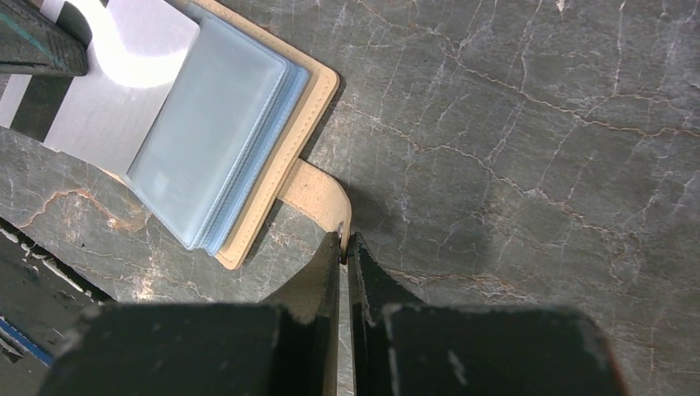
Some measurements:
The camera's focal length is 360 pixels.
Question: Can you tell how far the spot at (593, 107) is from the camera? Report lengths in inches.
Answer: ~5.0 in

Question: Is distance camera to the spot at (582, 233) smaller than 3 in? Write 1 for yes and 0 for no.
Answer: 0

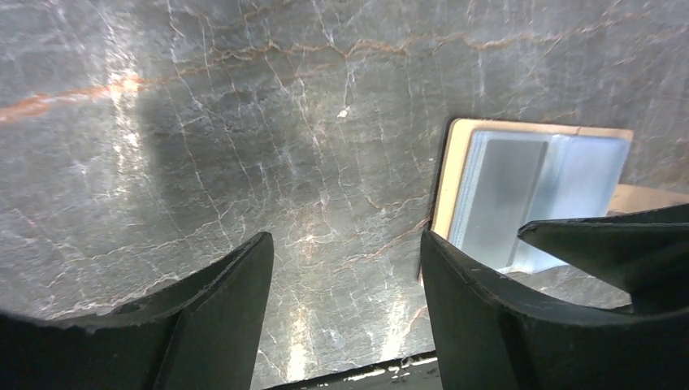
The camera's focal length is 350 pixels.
Question: Can you tell how far the spot at (215, 209) is from the camera? Report lengths in inches.
Answer: ~6.2 in

Question: Is distance camera to the spot at (127, 54) smaller than 6.5 in? Write 1 for yes and 0 for no.
Answer: 1

